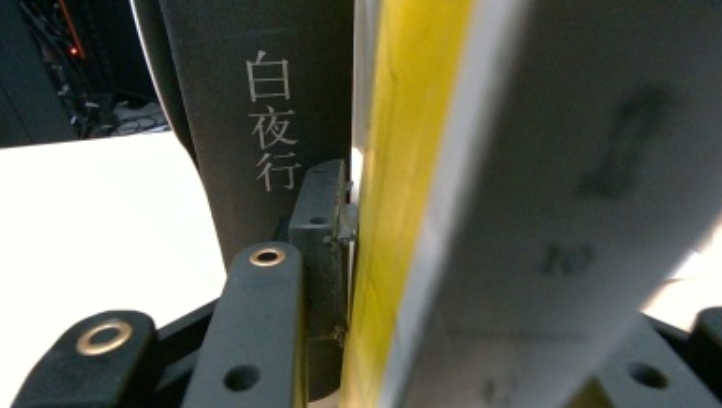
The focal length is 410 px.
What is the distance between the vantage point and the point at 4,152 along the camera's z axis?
0.309 metres

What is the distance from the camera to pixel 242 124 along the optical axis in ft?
0.321

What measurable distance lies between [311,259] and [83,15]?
1838mm

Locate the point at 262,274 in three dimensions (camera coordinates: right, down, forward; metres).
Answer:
(-0.017, 0.012, 0.071)

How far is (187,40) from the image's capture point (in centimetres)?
8.7

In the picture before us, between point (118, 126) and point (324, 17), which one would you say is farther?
point (118, 126)

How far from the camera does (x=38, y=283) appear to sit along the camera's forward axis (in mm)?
206

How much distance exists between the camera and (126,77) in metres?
1.587

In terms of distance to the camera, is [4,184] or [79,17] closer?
[4,184]

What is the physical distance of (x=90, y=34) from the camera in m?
1.496

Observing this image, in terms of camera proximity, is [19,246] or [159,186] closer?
[19,246]

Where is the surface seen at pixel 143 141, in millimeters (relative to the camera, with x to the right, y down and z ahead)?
(-177, -51, 328)

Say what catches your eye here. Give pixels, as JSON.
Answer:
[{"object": "yellow book", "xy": [406, 169]}]

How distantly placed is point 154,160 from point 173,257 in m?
0.116

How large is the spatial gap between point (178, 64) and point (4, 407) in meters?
0.158

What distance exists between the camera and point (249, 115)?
0.319 feet

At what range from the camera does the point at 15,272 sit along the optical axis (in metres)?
0.211
